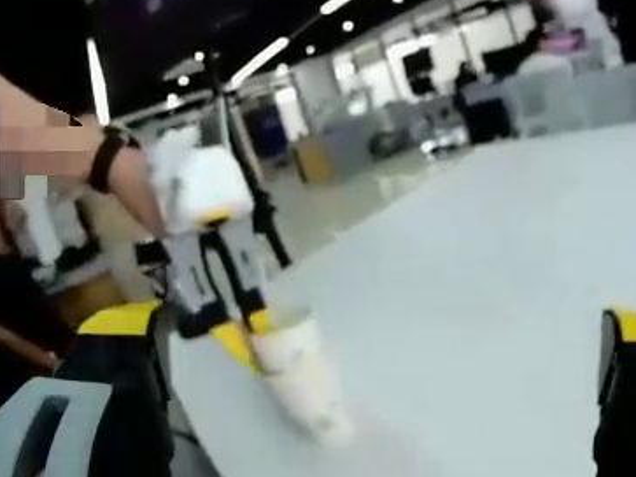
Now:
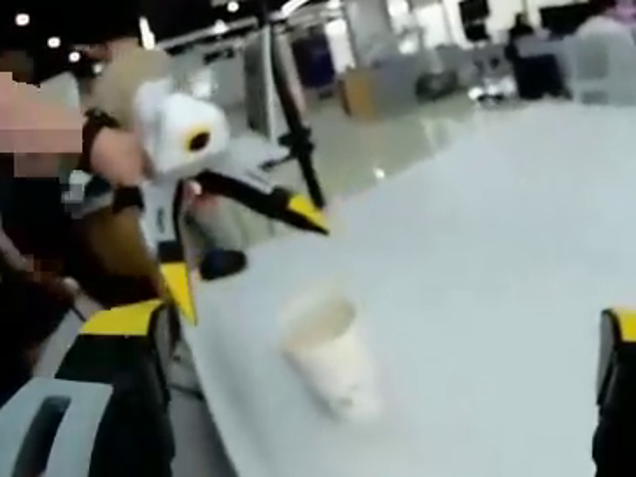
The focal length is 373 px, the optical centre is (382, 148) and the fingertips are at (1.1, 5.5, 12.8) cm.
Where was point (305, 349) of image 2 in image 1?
[280, 374]
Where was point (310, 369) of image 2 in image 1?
[286, 392]
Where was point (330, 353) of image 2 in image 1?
[301, 375]
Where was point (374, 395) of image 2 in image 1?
[351, 419]
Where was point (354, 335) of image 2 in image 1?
[325, 358]
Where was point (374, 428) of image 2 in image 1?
[354, 449]
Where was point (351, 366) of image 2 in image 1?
[322, 387]
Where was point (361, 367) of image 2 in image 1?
[334, 388]
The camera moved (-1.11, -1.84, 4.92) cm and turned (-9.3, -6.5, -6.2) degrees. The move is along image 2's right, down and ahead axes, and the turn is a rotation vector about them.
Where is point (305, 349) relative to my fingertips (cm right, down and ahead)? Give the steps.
Same point in image 1: (280, 374)
Lens distortion: too large to triangulate
Depth by eye ≈ 25.0 cm
Right of the camera ≈ -5.9 cm
Down from the camera ≈ 15.4 cm
Offset = (right, down, depth) - fingertips = (-5.9, 15.4, 25.0) - (1.1, 5.5, 12.8) = (-7.0, 9.9, 12.2) cm
Between the fingers? no
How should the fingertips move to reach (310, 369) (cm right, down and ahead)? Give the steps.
Same point in image 1: (286, 392)
Lens distortion: too large to triangulate
Depth by eye ≈ 24.8 cm
Right of the camera ≈ -5.5 cm
Down from the camera ≈ 17.1 cm
Offset = (right, down, depth) - fingertips = (-5.5, 17.1, 24.8) - (1.1, 5.5, 12.8) = (-6.6, 11.6, 12.0) cm
Between the fingers? no
